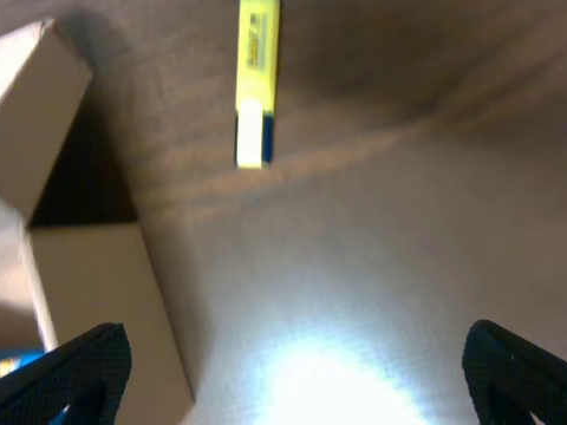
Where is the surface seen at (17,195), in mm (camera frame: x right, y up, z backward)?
(-119, 8, -174)

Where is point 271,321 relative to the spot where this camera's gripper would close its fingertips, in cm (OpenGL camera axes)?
(-1.1, -3.9, -16.2)

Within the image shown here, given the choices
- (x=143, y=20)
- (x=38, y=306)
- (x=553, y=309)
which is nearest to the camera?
(x=38, y=306)

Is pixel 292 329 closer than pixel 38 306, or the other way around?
pixel 38 306

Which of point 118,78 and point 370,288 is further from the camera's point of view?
point 118,78

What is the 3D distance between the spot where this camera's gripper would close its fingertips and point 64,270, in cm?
14.6

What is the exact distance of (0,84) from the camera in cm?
25.9

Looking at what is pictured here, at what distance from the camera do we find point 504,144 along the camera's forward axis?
230mm

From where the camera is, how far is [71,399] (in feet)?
0.248

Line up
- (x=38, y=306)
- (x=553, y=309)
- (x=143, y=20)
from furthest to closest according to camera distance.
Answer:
(x=143, y=20) > (x=553, y=309) > (x=38, y=306)

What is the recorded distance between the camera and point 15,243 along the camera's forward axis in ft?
0.615

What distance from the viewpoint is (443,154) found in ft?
0.774

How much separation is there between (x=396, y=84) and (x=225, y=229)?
0.146m

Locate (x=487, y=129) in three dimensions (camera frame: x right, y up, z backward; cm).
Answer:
(12.6, 5.1, -23.1)

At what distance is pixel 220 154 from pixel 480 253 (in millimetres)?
179

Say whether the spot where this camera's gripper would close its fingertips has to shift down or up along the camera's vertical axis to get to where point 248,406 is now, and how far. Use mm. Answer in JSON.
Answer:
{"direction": "down", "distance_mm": 98}

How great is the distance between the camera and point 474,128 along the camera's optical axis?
0.763ft

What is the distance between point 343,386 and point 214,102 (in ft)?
0.682

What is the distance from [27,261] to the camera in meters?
0.173

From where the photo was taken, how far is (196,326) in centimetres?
26.6

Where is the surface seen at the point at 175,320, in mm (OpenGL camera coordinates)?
(-75, -75, -269)

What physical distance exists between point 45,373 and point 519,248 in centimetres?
24.6

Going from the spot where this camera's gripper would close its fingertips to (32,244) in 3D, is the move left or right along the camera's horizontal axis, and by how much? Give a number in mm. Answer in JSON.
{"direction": "left", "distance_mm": 117}

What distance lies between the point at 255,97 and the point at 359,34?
3.09 inches

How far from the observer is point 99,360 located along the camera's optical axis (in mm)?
85

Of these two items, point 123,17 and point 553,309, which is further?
point 123,17

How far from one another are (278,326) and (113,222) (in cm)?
13.7
